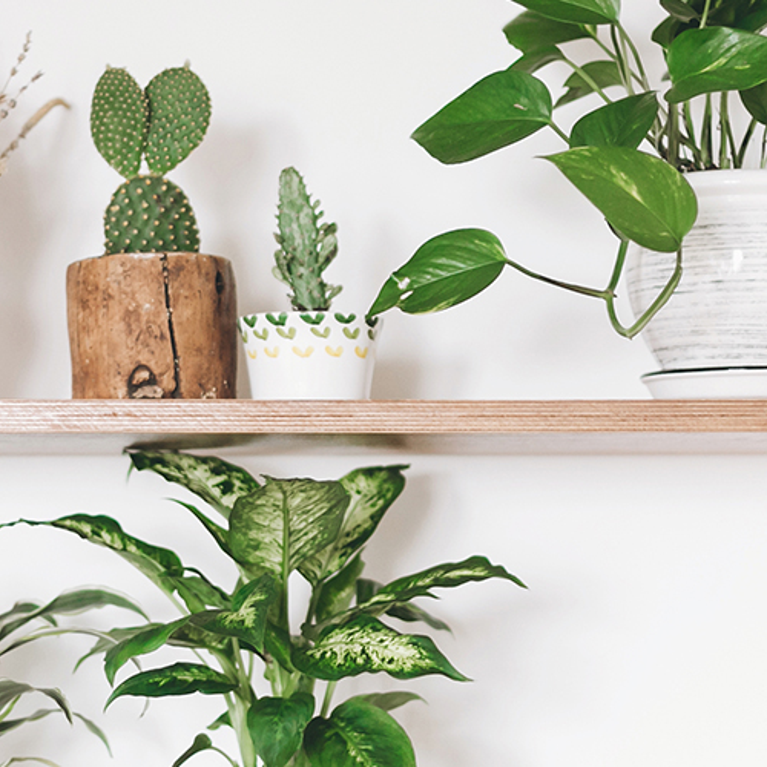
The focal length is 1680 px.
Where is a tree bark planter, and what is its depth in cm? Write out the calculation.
Location: (152, 327)
Endpoints: (68, 316), (238, 338)
Size in the image = sqrt((238 - 68)^2 + (338 - 316)^2) = 171 px
True size ≈ 11.8 cm
Distance from the camera = focal length * true size / size in the image = 1680 * 11.8 / 171 = 115.9 cm
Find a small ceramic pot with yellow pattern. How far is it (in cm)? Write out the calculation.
Location: (310, 355)
Endpoints: (246, 353), (371, 358)
Size in the image = sqrt((371 - 246)^2 + (358 - 353)^2) = 125 px
True size ≈ 8.5 cm
Distance from the camera = focal length * true size / size in the image = 1680 * 8.5 / 125 = 114.2 cm
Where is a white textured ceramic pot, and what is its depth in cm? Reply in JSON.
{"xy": [757, 275], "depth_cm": 112.9}
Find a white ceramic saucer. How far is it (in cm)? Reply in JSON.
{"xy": [749, 384], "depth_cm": 112.6}
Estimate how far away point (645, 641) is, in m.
1.31
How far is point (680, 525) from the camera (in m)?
1.31
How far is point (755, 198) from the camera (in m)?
1.14
